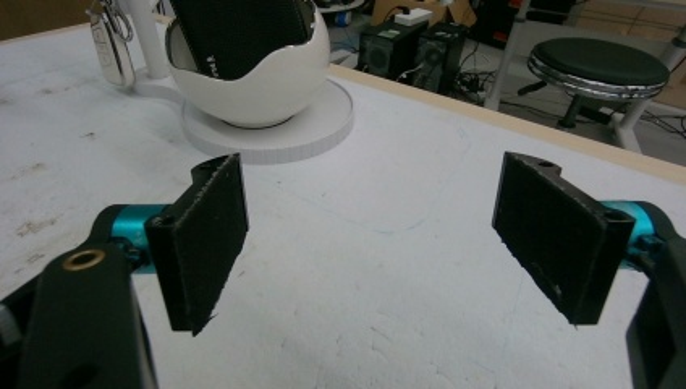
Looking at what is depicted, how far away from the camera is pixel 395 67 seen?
1.583 m

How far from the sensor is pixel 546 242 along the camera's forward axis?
88mm

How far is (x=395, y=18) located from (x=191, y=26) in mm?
1562

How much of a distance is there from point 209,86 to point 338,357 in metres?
0.208

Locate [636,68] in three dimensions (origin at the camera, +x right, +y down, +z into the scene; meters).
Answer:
(0.716, -0.304, 0.850)

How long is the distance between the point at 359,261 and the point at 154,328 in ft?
0.392

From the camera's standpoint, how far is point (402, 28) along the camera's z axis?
1.577 m

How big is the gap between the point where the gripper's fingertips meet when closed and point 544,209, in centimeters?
4.9

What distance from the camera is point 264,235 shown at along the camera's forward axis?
235mm

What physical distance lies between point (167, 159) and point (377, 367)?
0.762 feet

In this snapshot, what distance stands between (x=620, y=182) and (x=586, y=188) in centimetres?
3.7

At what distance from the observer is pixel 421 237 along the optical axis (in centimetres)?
24.0

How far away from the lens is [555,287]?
8.5 cm

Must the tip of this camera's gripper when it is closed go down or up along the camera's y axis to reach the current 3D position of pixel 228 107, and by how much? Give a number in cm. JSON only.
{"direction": "up", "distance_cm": 7.3}

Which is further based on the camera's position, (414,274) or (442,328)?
(414,274)

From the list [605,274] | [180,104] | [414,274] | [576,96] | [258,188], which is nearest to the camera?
[605,274]

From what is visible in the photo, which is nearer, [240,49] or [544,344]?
[544,344]

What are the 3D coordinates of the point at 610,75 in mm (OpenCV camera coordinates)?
(633, -279, 823)

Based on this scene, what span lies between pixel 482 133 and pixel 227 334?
0.291 m

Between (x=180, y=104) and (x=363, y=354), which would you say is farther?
(x=180, y=104)

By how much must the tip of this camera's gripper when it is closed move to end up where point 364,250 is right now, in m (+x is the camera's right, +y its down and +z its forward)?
(0.006, 0.030, 0.117)

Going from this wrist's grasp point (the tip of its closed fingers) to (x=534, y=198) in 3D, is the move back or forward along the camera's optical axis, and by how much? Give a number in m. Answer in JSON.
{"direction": "back", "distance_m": 0.020}

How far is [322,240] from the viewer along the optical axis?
0.768 feet

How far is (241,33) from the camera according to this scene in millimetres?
278

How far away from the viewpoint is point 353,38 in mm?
2536

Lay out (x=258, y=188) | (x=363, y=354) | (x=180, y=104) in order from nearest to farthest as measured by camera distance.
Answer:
(x=363, y=354), (x=258, y=188), (x=180, y=104)

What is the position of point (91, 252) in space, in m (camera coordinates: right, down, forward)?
(-0.048, 0.011, 0.067)
